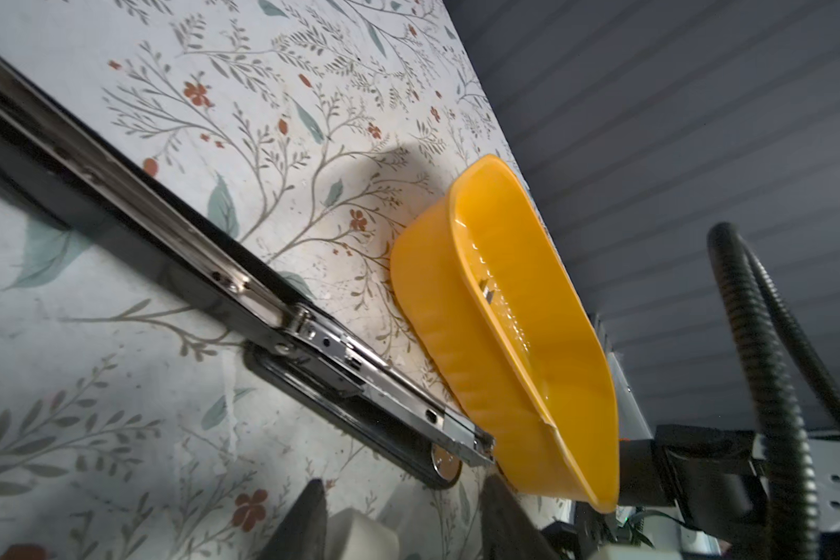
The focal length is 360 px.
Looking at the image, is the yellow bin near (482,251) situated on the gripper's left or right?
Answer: right
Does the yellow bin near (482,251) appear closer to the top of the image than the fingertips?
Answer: yes
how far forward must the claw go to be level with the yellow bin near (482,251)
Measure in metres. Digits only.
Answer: 0.264
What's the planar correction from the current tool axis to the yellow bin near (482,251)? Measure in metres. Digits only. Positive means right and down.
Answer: [0.081, 0.033]
